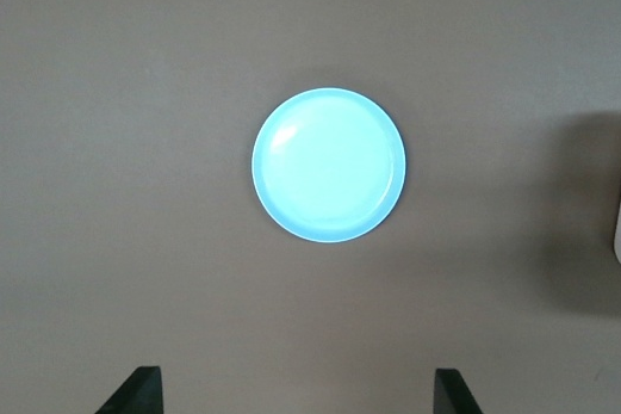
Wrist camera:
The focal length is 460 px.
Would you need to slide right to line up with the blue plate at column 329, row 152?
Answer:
Yes
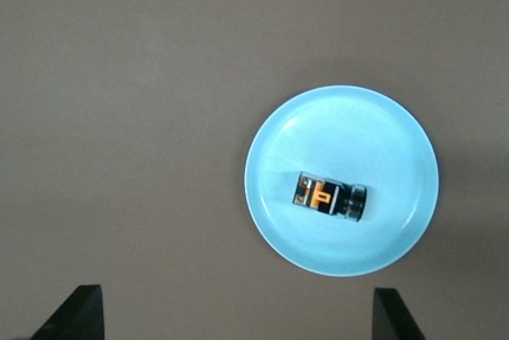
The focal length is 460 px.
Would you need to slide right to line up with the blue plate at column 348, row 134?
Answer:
Yes
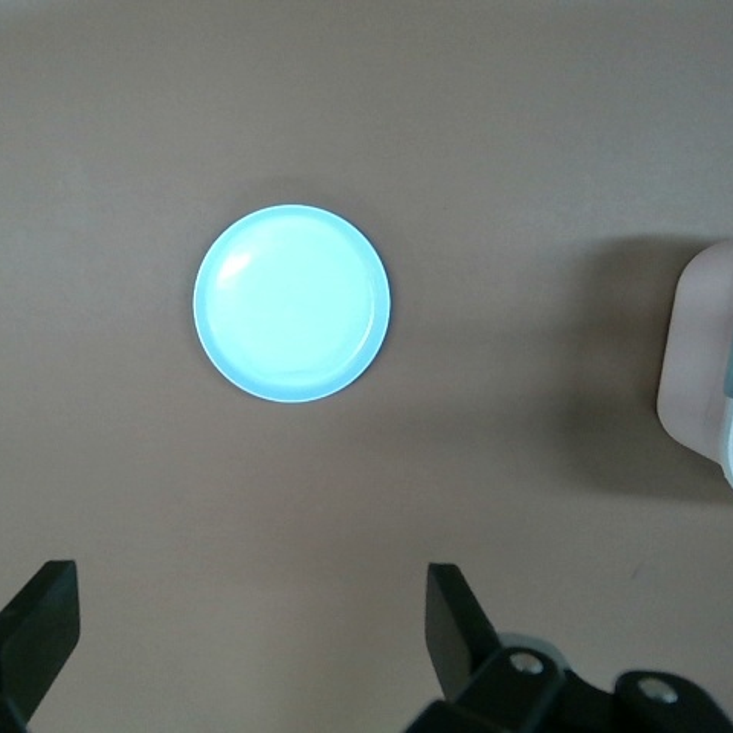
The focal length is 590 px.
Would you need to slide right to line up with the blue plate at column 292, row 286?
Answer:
Yes
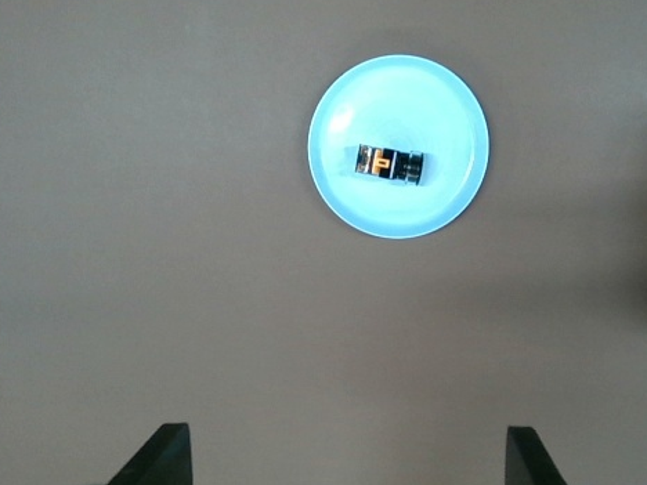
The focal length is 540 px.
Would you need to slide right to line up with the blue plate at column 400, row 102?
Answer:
Yes
